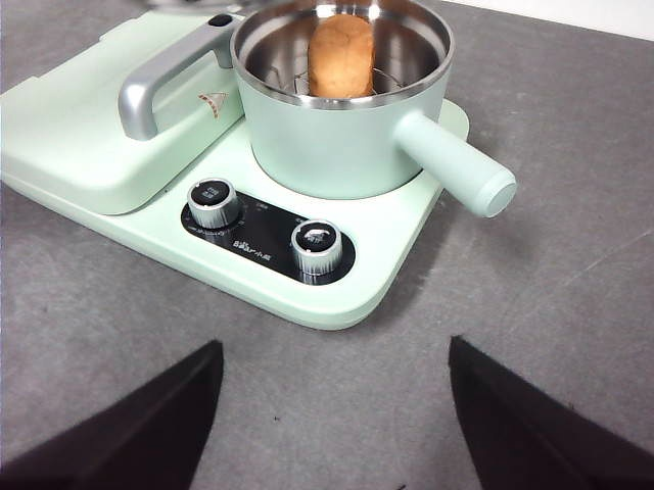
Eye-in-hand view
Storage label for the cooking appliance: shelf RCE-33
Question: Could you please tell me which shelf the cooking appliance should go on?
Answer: Shelf RCE-33

Question: Give me the depth of the pot near 342,134.
Answer: 301 millimetres.

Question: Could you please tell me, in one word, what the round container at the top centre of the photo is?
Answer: Pot

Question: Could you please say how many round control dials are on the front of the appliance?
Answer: Two dials

Question: Which is nearer in depth, the surface at 407,238 or the surface at 626,120?
Answer: The surface at 407,238.

Question: Please report the distance between the lens and the orange-brown oval potato near 339,56.
Answer: 322 millimetres.

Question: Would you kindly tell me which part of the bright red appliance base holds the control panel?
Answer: The base is pale green, not red; the panel is at its front.

